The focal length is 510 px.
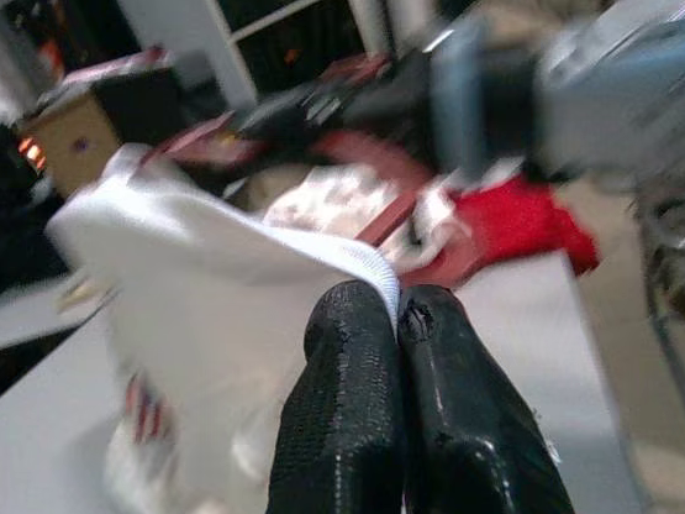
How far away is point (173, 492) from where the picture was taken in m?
0.311

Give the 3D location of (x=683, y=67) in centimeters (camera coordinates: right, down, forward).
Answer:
(11.2, -6.2, 16.4)

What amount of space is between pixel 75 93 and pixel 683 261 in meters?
1.163

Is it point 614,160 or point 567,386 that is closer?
point 614,160

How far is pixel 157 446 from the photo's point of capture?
34.3 centimetres

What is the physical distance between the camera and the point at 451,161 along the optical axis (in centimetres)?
20.9

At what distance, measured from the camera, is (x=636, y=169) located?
19.7 centimetres

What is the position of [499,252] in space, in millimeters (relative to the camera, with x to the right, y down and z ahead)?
(146, -4, 468)

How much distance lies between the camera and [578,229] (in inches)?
18.90

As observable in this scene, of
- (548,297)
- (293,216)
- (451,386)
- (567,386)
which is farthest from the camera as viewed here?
(293,216)

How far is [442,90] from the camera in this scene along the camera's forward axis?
0.640 feet

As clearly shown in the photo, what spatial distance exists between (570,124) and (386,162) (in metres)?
0.074

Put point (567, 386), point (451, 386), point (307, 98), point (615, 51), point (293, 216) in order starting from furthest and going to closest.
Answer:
point (293, 216)
point (567, 386)
point (307, 98)
point (615, 51)
point (451, 386)

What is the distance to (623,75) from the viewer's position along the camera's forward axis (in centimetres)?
17.3

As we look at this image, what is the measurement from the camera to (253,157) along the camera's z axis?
24.3 centimetres

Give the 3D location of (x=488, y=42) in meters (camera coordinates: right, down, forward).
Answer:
(0.055, -0.081, 0.189)

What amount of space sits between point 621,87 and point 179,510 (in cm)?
31.8

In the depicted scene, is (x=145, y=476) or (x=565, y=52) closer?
(x=565, y=52)

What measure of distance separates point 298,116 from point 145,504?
0.273 meters

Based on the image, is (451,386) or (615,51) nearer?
(451,386)

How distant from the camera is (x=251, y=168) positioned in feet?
0.815

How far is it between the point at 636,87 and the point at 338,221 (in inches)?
15.58

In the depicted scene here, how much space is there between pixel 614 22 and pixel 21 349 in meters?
0.964
